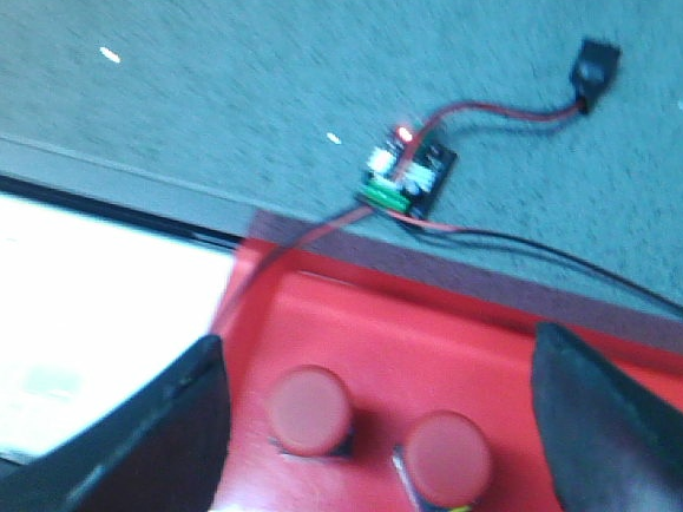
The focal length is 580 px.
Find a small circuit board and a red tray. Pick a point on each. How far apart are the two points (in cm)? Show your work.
Small circuit board: pixel (409, 194), depth ≈ 26.4 cm
Red tray: pixel (415, 349), depth ≈ 34.0 cm
Difference in the image plane ≈ 8.9 cm
Depth difference = 34.0 − 26.4 = 7.6 cm
Distance = √(difference in the image plane² + depth difference²) = √(8.9² + 7.6²) = 11.7 cm
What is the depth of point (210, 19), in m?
0.324
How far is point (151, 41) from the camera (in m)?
0.314
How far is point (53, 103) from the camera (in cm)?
29.2
